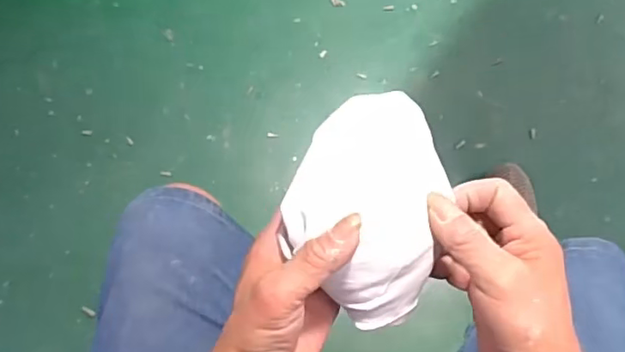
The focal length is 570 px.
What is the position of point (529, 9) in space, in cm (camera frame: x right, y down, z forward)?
(44.2, -34.0, 116.2)

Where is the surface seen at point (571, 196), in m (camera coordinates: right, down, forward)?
(0.481, 0.037, 1.059)

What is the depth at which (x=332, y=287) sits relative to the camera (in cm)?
33.6

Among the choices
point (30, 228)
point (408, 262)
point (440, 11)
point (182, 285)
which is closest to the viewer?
point (408, 262)

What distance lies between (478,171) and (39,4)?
3.222 feet

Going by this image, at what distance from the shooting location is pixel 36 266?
1.049 metres

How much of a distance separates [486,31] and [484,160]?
26.3 centimetres

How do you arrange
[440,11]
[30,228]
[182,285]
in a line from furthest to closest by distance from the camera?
[440,11] → [30,228] → [182,285]

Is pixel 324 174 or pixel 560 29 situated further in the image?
pixel 560 29

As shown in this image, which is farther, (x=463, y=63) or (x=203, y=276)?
(x=463, y=63)

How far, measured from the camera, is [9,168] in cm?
108.8

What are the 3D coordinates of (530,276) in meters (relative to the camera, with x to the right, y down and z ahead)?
(0.120, 0.055, 0.313)

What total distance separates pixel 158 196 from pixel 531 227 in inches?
12.89

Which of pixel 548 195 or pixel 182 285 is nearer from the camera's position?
pixel 182 285

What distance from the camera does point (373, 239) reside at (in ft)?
1.099

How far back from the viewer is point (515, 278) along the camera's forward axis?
0.309 meters

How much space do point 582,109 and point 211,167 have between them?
0.708 meters

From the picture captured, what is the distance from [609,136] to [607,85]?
10.1 centimetres

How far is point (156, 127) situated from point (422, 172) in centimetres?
84.0

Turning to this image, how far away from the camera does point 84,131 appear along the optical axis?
1.105 metres

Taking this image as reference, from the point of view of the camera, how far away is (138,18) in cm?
119.0

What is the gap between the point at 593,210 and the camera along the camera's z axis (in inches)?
41.01

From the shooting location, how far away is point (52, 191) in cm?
107.5
